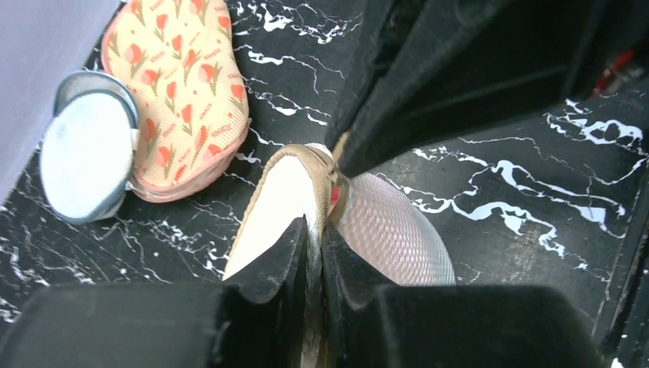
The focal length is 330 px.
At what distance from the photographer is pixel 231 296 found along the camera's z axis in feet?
0.13

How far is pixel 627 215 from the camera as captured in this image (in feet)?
0.89

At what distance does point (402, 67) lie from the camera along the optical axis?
9.2 cm

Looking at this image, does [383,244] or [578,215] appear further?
[578,215]

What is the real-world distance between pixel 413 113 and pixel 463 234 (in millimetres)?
232

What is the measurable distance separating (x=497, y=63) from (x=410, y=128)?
31mm

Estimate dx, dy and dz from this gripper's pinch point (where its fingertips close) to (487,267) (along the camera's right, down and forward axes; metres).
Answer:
(0.151, 0.051, 0.140)

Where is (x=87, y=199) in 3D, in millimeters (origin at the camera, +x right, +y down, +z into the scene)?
(-264, 14, 374)

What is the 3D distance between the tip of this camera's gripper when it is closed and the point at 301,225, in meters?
0.02

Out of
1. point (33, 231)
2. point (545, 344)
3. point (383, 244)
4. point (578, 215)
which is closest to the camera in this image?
point (545, 344)

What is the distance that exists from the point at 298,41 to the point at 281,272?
378 mm

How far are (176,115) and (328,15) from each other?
221 millimetres

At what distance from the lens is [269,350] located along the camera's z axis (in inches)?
2.19

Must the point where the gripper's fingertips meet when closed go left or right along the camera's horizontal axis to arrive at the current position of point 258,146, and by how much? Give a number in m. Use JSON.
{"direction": "left", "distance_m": 0.068}

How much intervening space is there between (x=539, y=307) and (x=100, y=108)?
1.534ft

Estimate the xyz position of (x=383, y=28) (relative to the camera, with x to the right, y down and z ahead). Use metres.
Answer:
(0.019, -0.046, 0.096)

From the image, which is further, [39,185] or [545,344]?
[39,185]

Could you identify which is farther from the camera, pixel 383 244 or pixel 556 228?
pixel 556 228

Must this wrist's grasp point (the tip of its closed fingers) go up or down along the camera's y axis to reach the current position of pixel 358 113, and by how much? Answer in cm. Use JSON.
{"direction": "up", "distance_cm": 4.5}

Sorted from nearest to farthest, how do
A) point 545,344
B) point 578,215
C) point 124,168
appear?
1. point 545,344
2. point 578,215
3. point 124,168

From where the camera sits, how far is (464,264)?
29.5cm

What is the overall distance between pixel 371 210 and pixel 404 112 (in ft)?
0.23

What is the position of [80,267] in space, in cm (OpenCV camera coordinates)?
(-29.8, 10.1, 40.9)

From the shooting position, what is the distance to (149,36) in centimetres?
44.4

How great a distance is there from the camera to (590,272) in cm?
26.8

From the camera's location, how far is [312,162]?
14.6 cm

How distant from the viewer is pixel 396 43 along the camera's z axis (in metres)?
0.10
